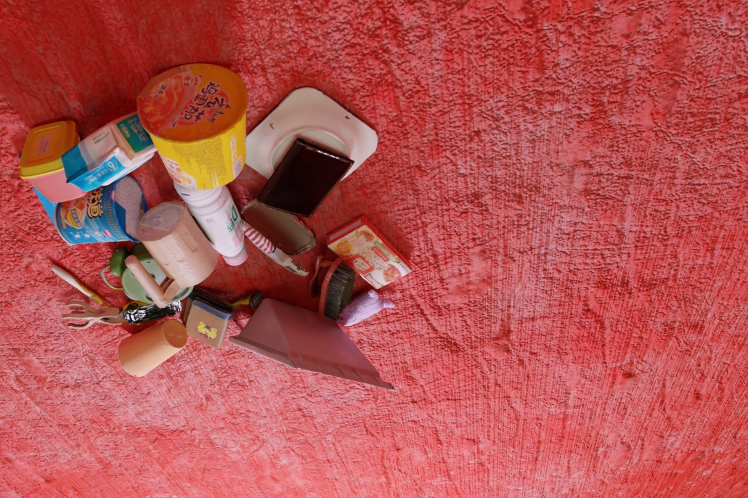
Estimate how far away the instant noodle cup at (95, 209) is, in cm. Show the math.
Edges: (54, 209), (148, 209)
True size ≈ 13.7 cm
Size in the image = 148 − 54 = 94 px
Focal length ≈ 670 px
Distance from the camera = focal length × true size / size in the image = 670 × 13.7 / 94 = 97.6 cm
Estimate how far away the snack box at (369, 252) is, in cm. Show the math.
Edges: (341, 227), (395, 280)
True size ≈ 12.6 cm
Size in the image = √((395 − 341)² + (280 − 227)²) = 76 px
Distance from the camera = focal length × true size / size in the image = 670 × 12.6 / 76 = 111.1 cm
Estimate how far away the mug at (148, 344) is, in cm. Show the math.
Edges: (121, 364), (186, 330)
True size ≈ 13.4 cm
Size in the image = √((186 − 121)² + (364 − 330)²) = 73 px
Distance from the camera = focal length × true size / size in the image = 670 × 13.4 / 73 = 123.0 cm
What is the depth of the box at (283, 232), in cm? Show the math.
Edges: (242, 221), (308, 274)
True size ≈ 13.1 cm
Size in the image = √((308 − 242)² + (274 − 221)²) = 85 px
Distance from the camera = focal length × true size / size in the image = 670 × 13.1 / 85 = 103.3 cm
